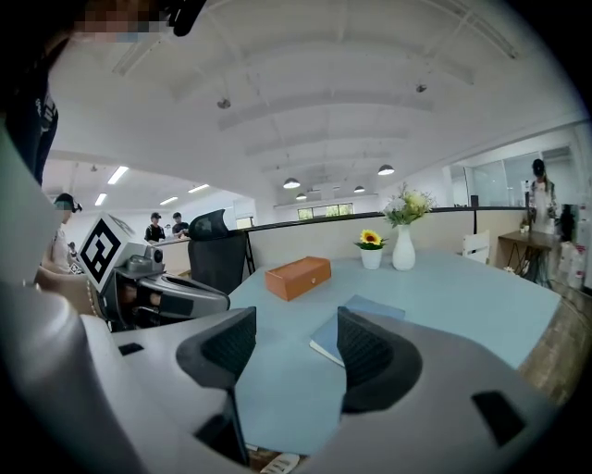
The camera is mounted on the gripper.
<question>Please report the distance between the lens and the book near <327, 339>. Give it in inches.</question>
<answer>9.9</answer>
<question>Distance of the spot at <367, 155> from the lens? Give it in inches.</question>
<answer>164.2</answer>
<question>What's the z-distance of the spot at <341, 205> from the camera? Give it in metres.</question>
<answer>5.694</answer>
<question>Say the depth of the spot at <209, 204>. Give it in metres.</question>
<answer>4.744</answer>
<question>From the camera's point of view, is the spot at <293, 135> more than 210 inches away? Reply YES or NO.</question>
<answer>NO.</answer>
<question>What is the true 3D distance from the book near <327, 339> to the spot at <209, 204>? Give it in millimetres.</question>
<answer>5813</answer>
